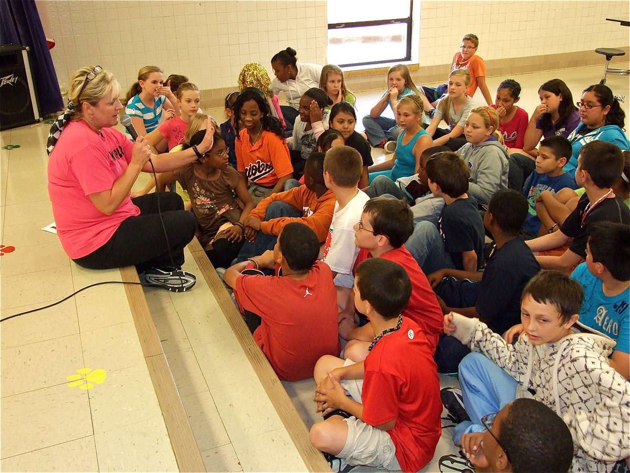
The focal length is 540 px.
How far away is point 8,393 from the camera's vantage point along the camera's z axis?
6.52 feet

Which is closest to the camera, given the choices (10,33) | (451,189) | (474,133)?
(451,189)

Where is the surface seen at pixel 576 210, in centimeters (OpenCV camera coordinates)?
(134, -13, 274)

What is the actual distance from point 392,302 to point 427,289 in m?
0.47

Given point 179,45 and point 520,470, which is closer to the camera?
point 520,470

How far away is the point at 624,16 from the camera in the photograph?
891cm

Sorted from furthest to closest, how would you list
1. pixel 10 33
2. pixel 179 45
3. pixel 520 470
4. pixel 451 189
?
1. pixel 179 45
2. pixel 10 33
3. pixel 451 189
4. pixel 520 470

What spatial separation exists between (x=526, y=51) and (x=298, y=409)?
8021 millimetres

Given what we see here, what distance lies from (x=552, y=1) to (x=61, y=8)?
7.05 m

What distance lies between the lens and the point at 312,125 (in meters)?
4.07

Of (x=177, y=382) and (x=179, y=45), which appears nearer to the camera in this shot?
(x=177, y=382)

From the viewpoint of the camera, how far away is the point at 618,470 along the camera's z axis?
181cm

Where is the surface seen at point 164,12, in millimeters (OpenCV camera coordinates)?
(-1863, -2774, 6637)

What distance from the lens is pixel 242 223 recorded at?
3.32 metres

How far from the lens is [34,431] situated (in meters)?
1.82

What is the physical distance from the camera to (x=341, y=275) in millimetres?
2646

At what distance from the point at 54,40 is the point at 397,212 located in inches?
224

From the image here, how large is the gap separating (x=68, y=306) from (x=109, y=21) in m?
5.07

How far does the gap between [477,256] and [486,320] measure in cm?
52

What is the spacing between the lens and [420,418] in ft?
6.26

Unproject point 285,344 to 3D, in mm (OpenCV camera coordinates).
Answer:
(-129, 470, 2332)

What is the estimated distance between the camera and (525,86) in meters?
7.77

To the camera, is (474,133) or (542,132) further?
(542,132)
